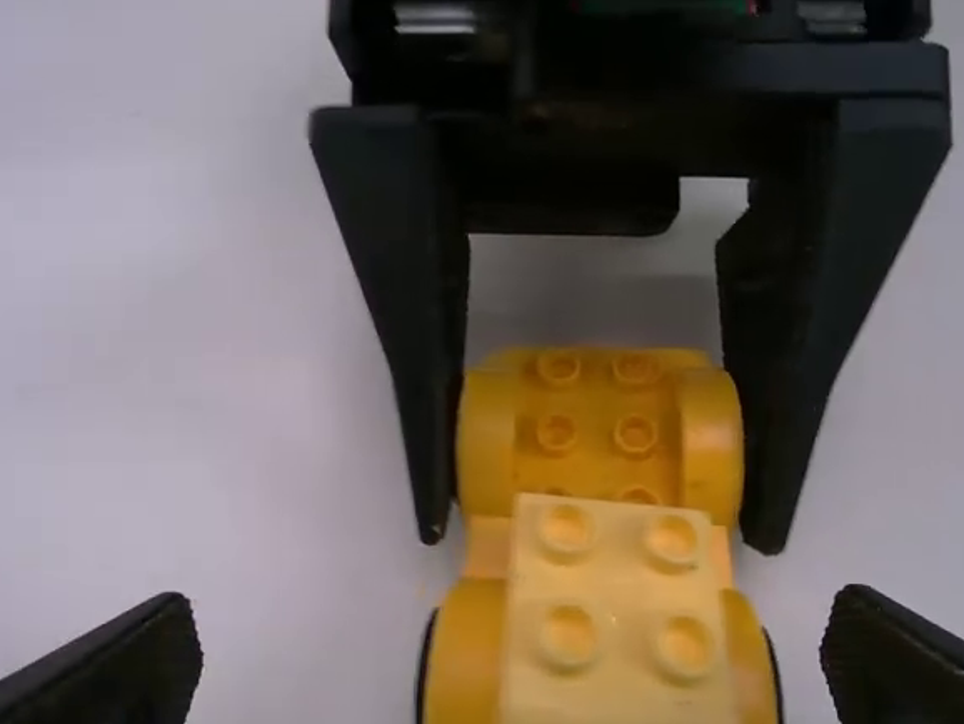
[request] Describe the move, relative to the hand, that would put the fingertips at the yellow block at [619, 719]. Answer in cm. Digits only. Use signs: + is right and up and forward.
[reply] [1.5, -1.0, -0.8]
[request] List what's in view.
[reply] Black gripper fingers, a yellow toy base with rounded sides, a pale yellow studded block and dark parts at the lower edges.
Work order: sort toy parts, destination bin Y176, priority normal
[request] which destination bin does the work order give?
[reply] The destination bin is Y176.
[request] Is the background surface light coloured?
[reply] Yes, it's pale.
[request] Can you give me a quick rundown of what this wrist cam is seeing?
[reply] A yellow toy brick base with rounded wheel-arch shapes sits on a pale surface, with a paler yellow studded block on top of it. Two black fingers reach down on either side of the base's far end. More dark parts poke in at the lower left and right edges.
